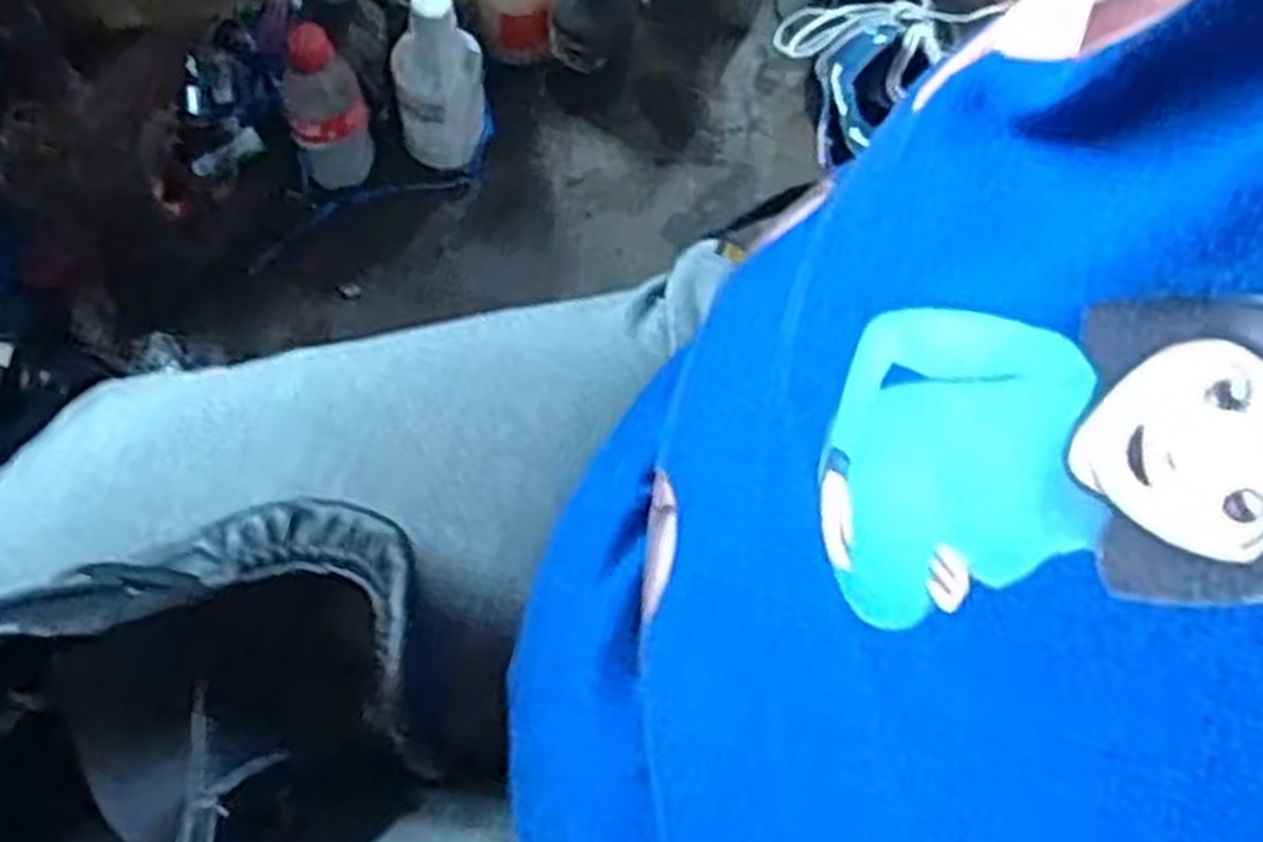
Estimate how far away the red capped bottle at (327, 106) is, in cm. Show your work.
Endpoints: (302, 21), (348, 190)
Real size ≈ 13.4 cm
Apparent size = √((348 − 302)² + (190 − 21)²) = 175 px
Focal length ≈ 1090 px
Depth = focal length × real size / apparent size = 1090 × 13.4 / 175 = 83.5 cm
